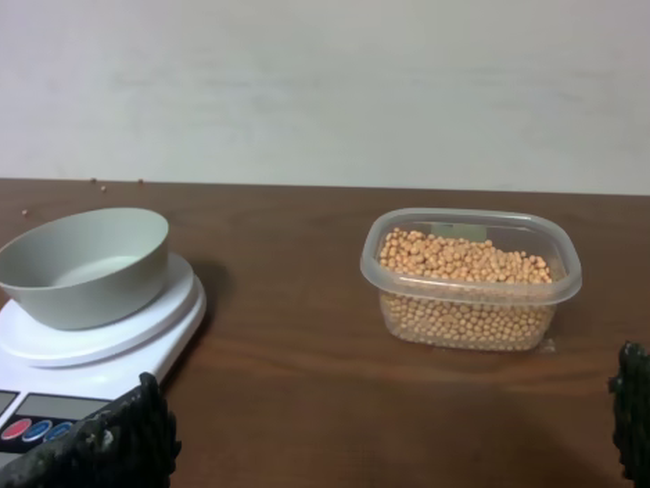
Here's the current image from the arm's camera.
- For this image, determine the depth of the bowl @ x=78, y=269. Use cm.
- Around 37.9 cm.
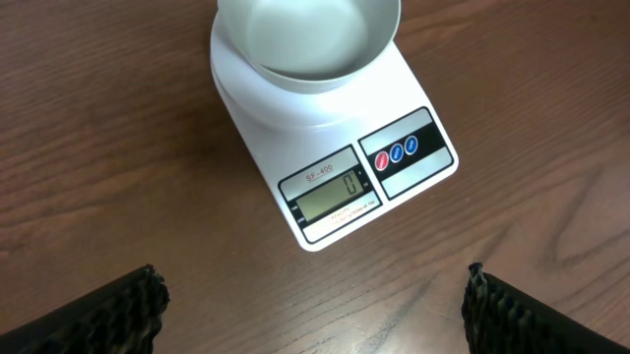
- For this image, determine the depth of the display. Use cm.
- Around 25.4 cm.
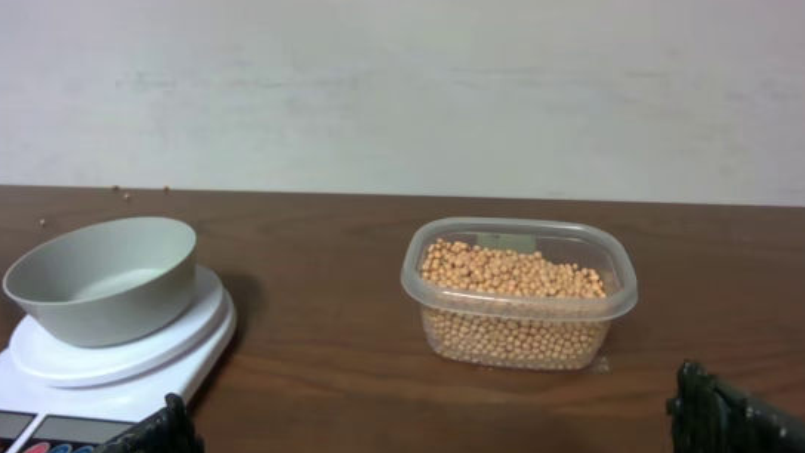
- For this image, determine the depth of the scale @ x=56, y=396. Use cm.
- Around 30.5 cm.
